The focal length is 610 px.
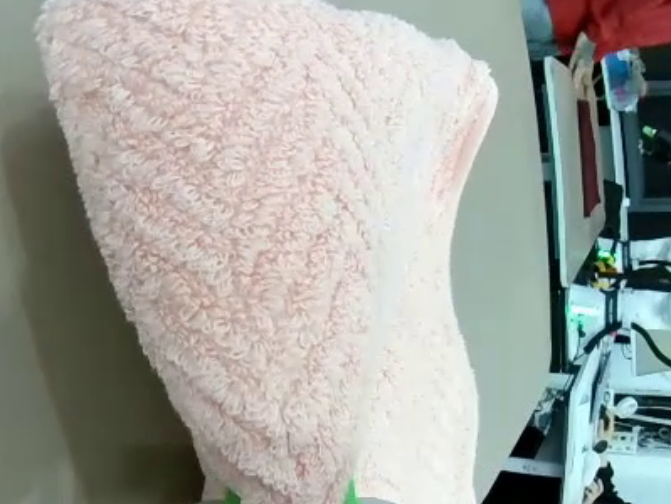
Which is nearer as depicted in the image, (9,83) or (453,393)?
(9,83)

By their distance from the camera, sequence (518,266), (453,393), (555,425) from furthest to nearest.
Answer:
(555,425) > (518,266) > (453,393)

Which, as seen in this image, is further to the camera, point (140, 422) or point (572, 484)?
point (572, 484)

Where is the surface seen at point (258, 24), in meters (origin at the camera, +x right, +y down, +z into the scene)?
(-0.014, -0.044, 0.112)

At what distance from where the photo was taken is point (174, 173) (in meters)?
0.10

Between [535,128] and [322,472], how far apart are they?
667 millimetres

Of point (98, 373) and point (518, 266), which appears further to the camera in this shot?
point (518, 266)

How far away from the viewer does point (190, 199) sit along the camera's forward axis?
0.10m

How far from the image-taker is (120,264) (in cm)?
10.5

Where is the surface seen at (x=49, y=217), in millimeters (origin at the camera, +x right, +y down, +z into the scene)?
(-76, -10, 150)

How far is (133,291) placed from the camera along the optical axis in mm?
104

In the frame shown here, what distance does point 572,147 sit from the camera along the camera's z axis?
1.59 metres

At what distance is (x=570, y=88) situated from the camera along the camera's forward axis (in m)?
1.68

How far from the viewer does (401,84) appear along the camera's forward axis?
0.447ft

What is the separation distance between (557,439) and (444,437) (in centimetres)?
195.4

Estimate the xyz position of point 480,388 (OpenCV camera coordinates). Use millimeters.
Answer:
(118, 109, 474)

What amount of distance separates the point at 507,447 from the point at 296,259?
1.675 ft

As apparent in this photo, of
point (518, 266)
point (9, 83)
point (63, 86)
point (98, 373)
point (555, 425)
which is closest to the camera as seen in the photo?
point (63, 86)

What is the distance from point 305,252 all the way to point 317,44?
44mm

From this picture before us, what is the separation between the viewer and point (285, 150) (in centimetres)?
10.9

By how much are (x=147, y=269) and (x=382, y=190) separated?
0.156ft

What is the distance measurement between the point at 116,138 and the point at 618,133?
4.04 metres

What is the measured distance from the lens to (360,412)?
0.363 ft
